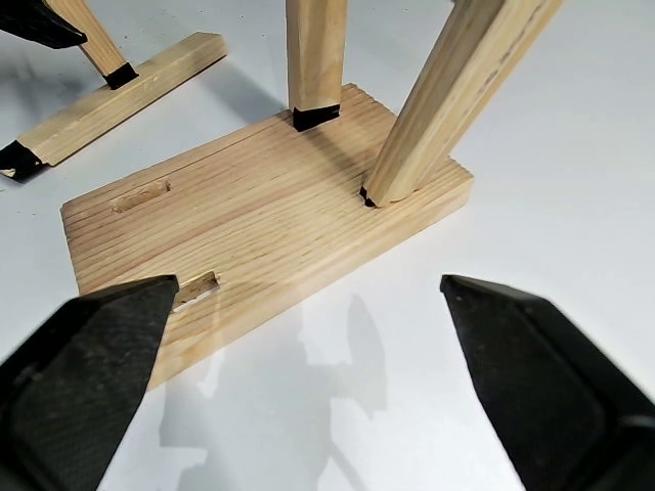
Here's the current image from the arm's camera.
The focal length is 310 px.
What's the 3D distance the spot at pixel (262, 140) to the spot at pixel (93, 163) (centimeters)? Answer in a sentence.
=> The real-world distance between the spot at pixel (262, 140) and the spot at pixel (93, 163) is approximately 15 centimeters.
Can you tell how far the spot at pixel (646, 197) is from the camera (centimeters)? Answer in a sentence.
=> The spot at pixel (646, 197) lies at roughly 20 centimeters from the camera.
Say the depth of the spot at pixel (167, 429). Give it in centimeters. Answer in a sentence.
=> Measured from the camera, the spot at pixel (167, 429) is 15 centimeters away.
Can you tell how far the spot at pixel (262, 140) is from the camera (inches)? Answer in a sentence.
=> The z-distance from the camera to the spot at pixel (262, 140) is 9 inches.
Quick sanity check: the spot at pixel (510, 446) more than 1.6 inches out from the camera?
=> yes
